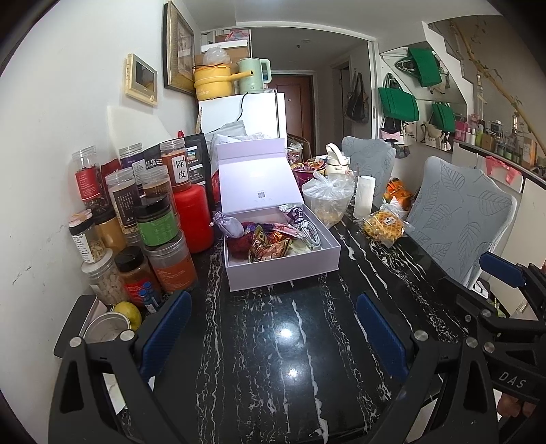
Question: Work out how far the white paper roll at (363, 196) is from the camera's viewpoint.
(A) 6cm
(B) 26cm
(C) 56cm
(D) 12cm
Answer: (C)

Question: Which is the more faraway one, the pale lilac gift box at (283, 269) or pixel (312, 376)?
(A) the pale lilac gift box at (283, 269)
(B) pixel (312, 376)
Answer: (A)

Question: Which has the larger distance to the camera, pixel (278, 318) or the small lavender drawstring pouch at (228, 225)?
(A) the small lavender drawstring pouch at (228, 225)
(B) pixel (278, 318)
Answer: (A)

Question: What depth does the camera see the black marble table at (290, 341) at?
(A) 10cm
(B) 28cm
(C) 20cm
(D) 14cm
Answer: (B)

Question: Need the farther of pixel (264, 172) and the red canister at (194, 218) from the camera.
(A) the red canister at (194, 218)
(B) pixel (264, 172)
Answer: (B)

Question: I'd like the distance from the camera to pixel (309, 237).
(A) 29cm
(B) 46cm
Answer: (B)

Question: Calculate the distance from pixel (312, 376) to the white paper roll at (363, 196).
(A) 49cm
(B) 72cm
Answer: (A)

